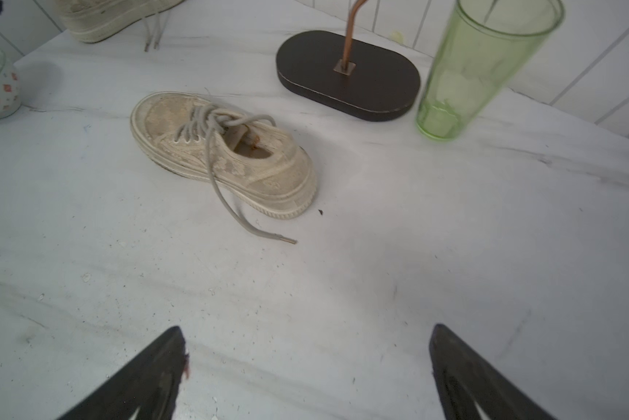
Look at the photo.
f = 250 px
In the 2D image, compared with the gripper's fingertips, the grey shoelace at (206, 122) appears higher.
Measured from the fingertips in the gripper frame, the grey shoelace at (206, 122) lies 10.5 cm to the left, 4.2 cm up and 19.8 cm forward.
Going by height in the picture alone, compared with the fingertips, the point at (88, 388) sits lower.
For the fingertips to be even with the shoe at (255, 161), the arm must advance 16.2 cm.
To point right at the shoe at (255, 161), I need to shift 5.0 cm to the left and 1.4 cm up.
